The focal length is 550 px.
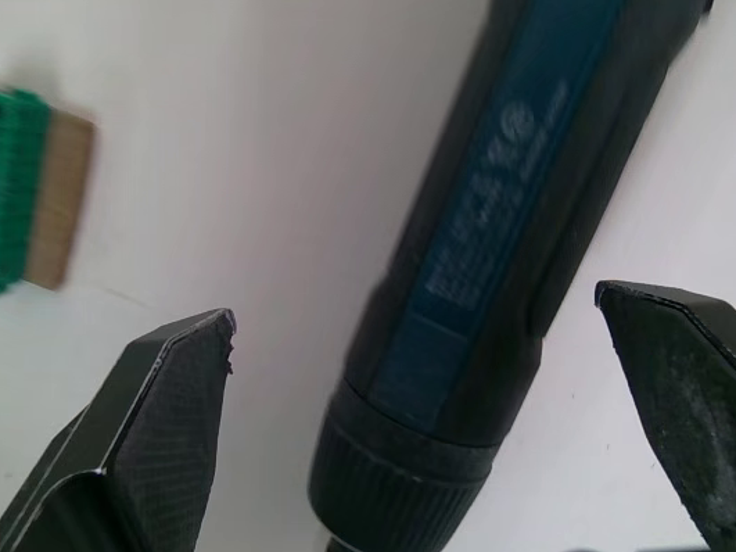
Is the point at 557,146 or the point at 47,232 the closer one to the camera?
the point at 557,146

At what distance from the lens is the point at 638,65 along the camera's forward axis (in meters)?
0.088

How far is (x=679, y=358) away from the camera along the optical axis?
0.078 metres

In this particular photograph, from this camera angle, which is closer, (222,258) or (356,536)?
(356,536)

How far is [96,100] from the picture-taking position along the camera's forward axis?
0.129m

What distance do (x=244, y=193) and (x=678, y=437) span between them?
10.1 cm

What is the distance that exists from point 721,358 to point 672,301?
14 millimetres

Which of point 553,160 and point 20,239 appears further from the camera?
point 20,239

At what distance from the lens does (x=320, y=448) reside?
10.7cm

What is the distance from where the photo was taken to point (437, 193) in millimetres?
93

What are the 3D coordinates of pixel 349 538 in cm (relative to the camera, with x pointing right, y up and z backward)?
(-0.3, -5.0, -10.3)

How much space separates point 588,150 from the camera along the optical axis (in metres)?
0.089

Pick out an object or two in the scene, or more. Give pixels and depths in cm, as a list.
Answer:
- screwdriver (531, 164): 8.8 cm

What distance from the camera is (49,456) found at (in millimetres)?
62

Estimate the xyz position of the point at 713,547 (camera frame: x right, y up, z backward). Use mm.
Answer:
(47, -37, -71)

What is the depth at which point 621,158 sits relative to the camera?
0.094 m

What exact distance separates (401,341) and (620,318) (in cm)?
4.0
